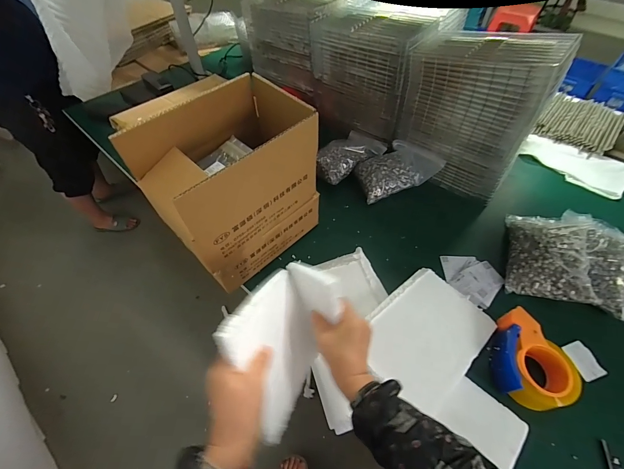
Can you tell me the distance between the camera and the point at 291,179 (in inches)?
20.59

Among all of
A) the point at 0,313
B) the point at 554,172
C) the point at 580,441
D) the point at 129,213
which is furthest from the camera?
the point at 129,213

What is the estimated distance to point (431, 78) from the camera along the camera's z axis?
661 mm

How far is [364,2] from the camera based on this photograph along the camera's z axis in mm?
936

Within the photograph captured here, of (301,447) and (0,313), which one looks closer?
(301,447)

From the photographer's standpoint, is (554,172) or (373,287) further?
(554,172)

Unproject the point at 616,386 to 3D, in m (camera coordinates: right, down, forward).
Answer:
(0.664, 0.332, 0.650)

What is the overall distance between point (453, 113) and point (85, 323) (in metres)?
1.88

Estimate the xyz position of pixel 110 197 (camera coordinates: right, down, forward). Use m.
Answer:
(-1.246, -0.231, 1.843)

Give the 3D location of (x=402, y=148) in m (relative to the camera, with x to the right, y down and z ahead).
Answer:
(0.254, -0.239, 0.832)

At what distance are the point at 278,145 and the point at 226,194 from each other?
0.343 ft

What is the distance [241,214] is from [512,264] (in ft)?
1.86

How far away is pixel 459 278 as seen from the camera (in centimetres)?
63.8

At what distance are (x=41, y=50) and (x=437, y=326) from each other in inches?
66.63

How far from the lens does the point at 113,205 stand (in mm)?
1854

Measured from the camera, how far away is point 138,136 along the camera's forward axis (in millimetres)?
468

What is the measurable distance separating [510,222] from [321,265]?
48.0 centimetres

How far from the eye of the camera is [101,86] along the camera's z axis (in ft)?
3.73

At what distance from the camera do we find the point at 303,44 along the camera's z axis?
88.2cm

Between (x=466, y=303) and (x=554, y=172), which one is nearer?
(x=466, y=303)

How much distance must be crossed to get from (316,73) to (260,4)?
289mm

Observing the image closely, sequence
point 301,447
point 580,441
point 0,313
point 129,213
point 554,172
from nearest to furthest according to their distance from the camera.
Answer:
point 580,441
point 554,172
point 301,447
point 0,313
point 129,213

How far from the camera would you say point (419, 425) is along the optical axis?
0.31 m
